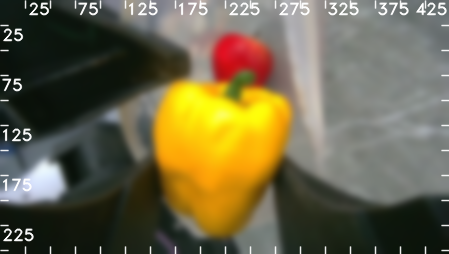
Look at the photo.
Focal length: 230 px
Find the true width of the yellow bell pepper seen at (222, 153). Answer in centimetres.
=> 6.4 centimetres.
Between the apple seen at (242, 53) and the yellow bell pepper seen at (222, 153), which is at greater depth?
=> The apple.
